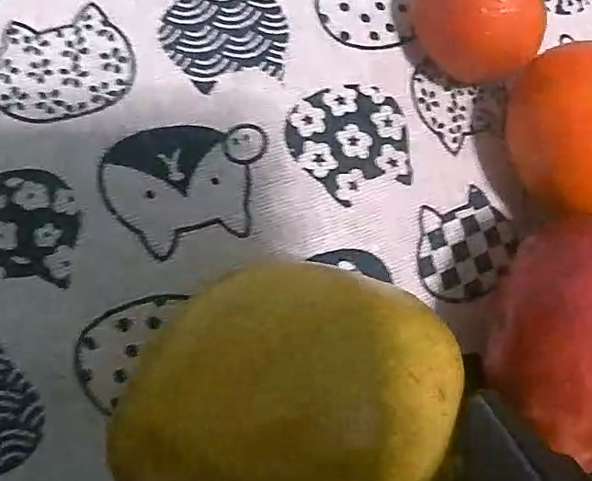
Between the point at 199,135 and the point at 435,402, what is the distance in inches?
3.82

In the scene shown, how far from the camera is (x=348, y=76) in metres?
0.174

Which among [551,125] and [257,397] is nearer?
[257,397]

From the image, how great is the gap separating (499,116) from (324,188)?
0.248 ft

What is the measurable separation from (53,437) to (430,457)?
0.289ft

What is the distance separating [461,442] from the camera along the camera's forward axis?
4.28 inches

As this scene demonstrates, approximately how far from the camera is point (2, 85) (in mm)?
137

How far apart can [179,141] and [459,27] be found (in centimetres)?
9.0

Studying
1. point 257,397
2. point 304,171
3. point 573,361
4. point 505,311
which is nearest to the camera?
point 257,397

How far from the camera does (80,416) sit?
127 mm

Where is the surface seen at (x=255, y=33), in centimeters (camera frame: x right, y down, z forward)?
(-1.2, -6.4, 16.6)

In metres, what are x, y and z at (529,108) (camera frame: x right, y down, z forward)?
(0.072, -0.039, 0.157)

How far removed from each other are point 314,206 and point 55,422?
0.302 ft

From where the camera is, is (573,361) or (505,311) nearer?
(573,361)

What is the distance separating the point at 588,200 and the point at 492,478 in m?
0.091

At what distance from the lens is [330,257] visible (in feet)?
0.528

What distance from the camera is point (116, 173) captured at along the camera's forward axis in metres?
0.144

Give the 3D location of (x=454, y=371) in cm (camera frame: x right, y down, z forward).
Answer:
(3.2, 2.6, 10.7)

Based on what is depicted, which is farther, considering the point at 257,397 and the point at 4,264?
the point at 4,264

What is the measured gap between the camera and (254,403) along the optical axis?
91 millimetres

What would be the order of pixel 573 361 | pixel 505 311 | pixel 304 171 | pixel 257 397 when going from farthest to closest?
pixel 304 171, pixel 505 311, pixel 573 361, pixel 257 397

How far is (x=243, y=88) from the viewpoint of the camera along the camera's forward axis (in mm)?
162

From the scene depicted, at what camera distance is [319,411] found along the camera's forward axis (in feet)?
0.298
